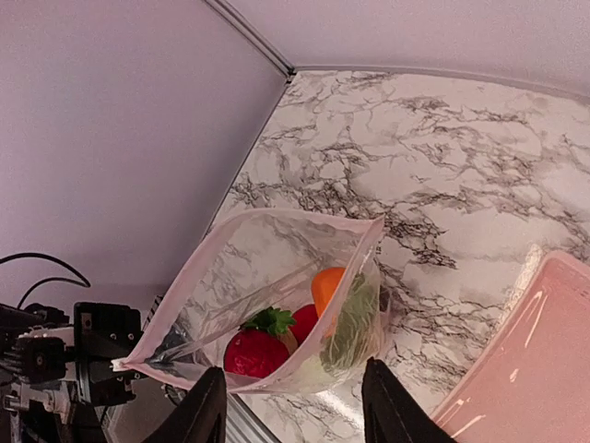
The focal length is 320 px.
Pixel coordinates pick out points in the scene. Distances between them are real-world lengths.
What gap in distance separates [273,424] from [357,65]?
75.1 centimetres

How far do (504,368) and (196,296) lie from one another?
630 mm

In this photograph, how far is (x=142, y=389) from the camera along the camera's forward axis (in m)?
0.727

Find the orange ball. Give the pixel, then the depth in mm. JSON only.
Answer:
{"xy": [327, 281], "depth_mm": 311}

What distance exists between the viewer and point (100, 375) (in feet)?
0.711

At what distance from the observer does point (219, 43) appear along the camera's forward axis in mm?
704

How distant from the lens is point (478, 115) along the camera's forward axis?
433mm

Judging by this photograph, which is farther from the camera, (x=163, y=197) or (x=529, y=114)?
(x=163, y=197)

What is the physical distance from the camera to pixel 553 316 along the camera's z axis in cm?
28.2

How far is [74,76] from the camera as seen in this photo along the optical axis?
0.516m

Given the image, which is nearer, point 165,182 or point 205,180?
point 165,182

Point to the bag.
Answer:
(348, 347)

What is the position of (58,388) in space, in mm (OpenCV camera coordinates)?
(-1044, 769, 1046)

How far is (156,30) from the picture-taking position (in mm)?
597

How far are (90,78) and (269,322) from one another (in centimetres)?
61.5

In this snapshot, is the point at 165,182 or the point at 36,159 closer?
the point at 36,159

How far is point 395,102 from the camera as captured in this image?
0.550 meters

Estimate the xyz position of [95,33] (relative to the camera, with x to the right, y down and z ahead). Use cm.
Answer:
(-40.9, -39.4, 51.3)

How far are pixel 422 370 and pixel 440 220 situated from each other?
0.700 ft
